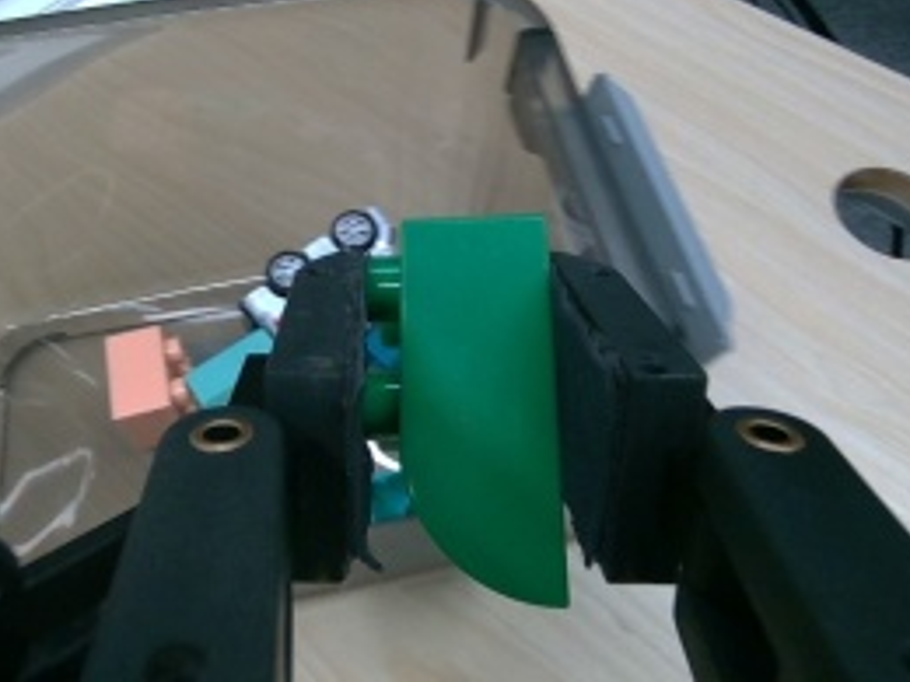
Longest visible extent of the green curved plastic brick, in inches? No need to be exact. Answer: 2 inches
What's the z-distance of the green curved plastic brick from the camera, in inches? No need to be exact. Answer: 4 inches
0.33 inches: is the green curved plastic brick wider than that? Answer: Yes
